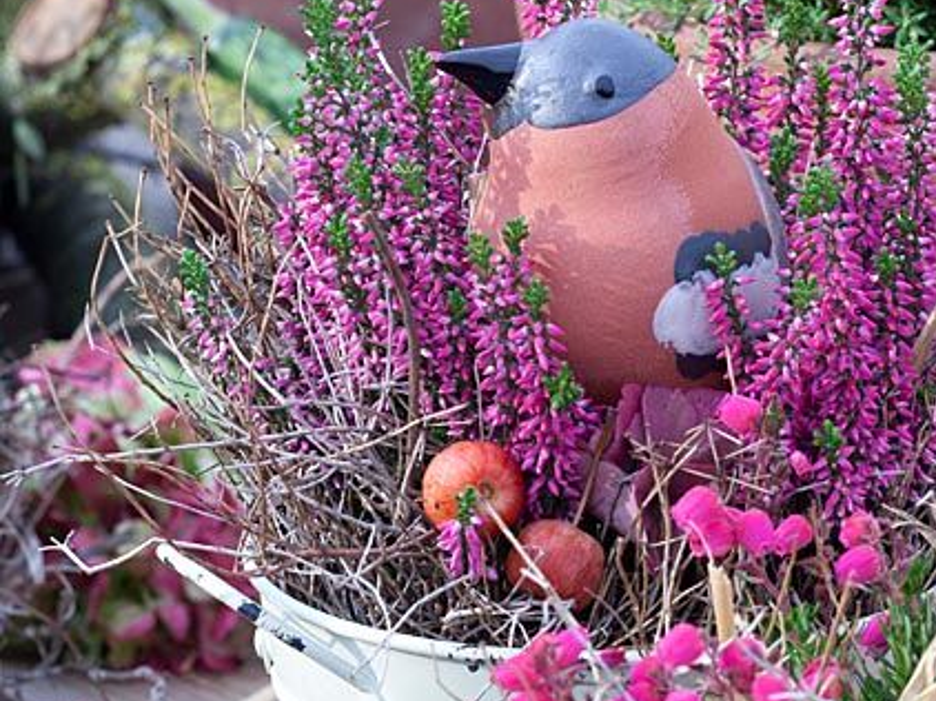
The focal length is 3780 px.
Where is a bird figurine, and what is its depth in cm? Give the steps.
Position in the image: (619, 200)
Edges: (535, 41), (713, 378)
Apparent size = √((713 - 535)² + (378 - 41)²) = 381 px
Real size ≈ 11.4 cm
Distance = focal length × real size / apparent size = 3780 × 11.4 / 381 = 113.1 cm
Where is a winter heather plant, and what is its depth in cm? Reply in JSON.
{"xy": [484, 356], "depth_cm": 111.5}
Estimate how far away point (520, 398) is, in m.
1.120
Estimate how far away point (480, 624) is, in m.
1.104
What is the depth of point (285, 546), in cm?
113.8
